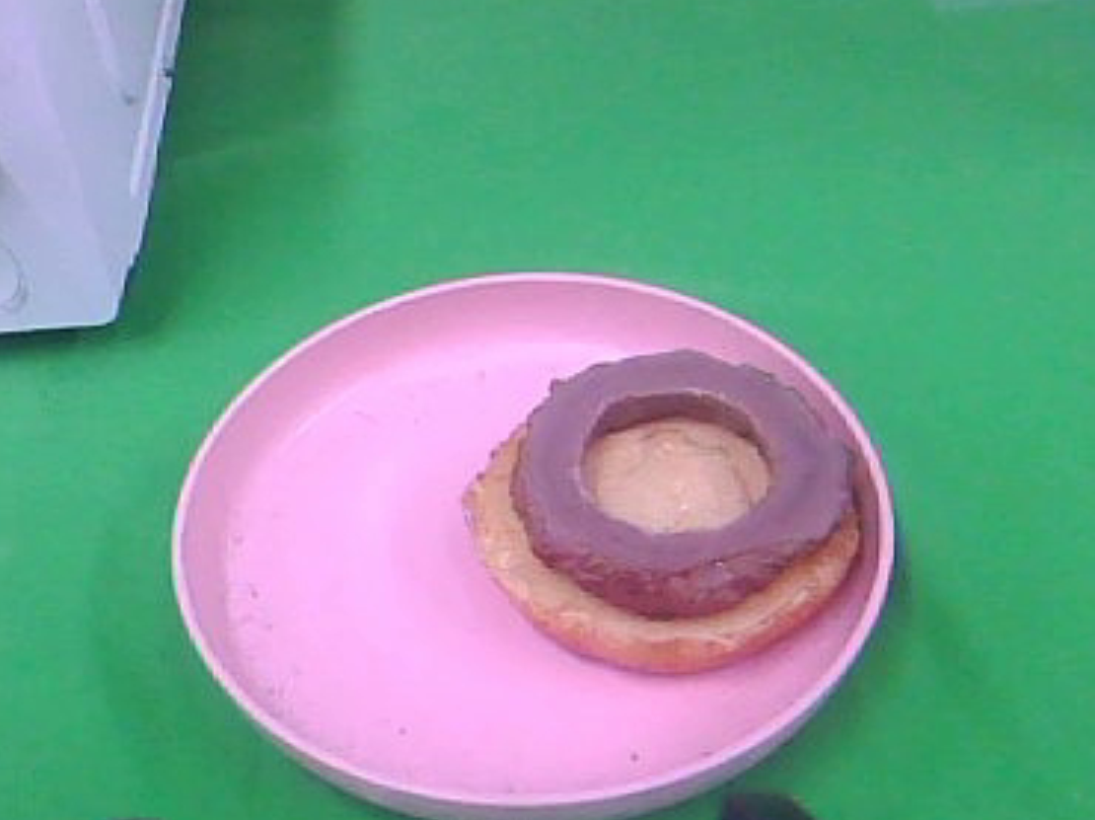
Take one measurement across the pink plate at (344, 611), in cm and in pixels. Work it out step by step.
Physical size ≈ 21.1 cm
Edge pixels: (176, 550), (892, 550)
Apparent size = 892 − 176 = 716 px
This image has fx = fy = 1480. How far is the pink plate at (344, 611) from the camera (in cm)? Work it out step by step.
Depth = focal length × physical size ÷ apparent size = 1480 × 21.1 ÷ 716 = 43.6 cm
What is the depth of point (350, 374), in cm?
50.5
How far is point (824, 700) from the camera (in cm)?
39.8
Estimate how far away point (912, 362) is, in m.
0.51
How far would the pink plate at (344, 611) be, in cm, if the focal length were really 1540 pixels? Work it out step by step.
Depth = focal length × physical size ÷ apparent size = 1540 × 21.1 ÷ 716 = 45.4 cm
